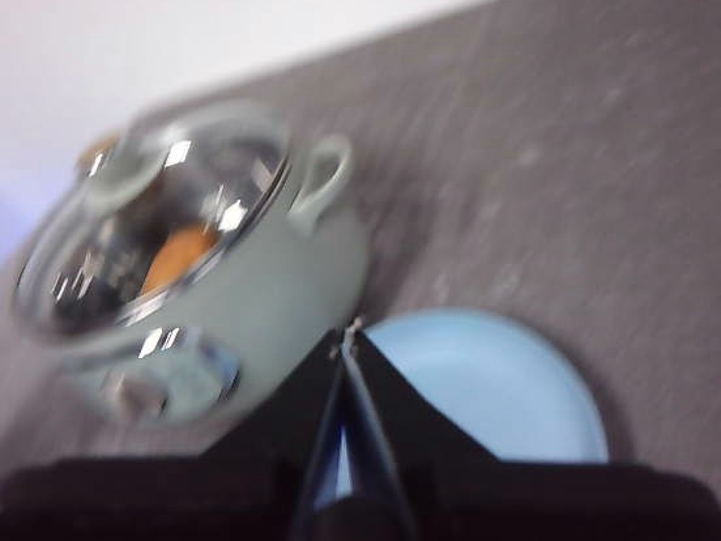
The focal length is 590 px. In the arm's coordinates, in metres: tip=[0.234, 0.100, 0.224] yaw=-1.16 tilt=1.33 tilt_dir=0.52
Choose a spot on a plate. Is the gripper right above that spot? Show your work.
Plate: pixel (491, 391)
Going straight down, the gripper lands: below the picture
Gap right in the picture ~ 0.003 m
Gap up in the picture ~ 0.133 m
Picture right, in the arm's axes = (cos(yaw), sin(yaw)) = (cos(-1.16), sin(-1.16)) = (0.399, -0.917)
Picture up, in the arm's axes = (-sin(yaw), cos(yaw)) = (0.917, 0.399)
Move = gap right * picture right + gap up * picture up = 0.003 * (0.399, -0.917) + 0.133 * (0.917, 0.399) = (0.123, 0.050) m
Goal = tip + move = (0.234, 0.100) + (0.123, 0.050) = (0.357, 0.150) m
Length of the move = sqrt(0.123**2 + 0.050**2) = 0.133 m
Lined up (within 0.02 m)? 0.133 >= 0.02, so no
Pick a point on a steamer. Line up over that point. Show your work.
Steamer: pixel (199, 265)
Going straight down, the gripper lands: below the picture
Gap right in the picture ~ -0.127 m
Gap up in the picture ~ 0.172 m
Picture right, in the arm's axes = (cos(yaw), sin(yaw)) = (cos(-1.16), sin(-1.16)) = (0.399, -0.917)
Picture up, in the arm's axes = (-sin(yaw), cos(yaw)) = (0.917, 0.399)
Move = gap right * picture right + gap up * picture up = -0.127 * (0.399, -0.917) + 0.172 * (0.917, 0.399) = (0.107, 0.185) m
Goal = tip + move = (0.234, 0.100) + (0.107, 0.185) = (0.341, 0.285) m
Length of the move = sqrt(0.107**2 + 0.185**2) = 0.214 m
Already lined up (within 0.02 m)? 0.214 >= 0.02, so no
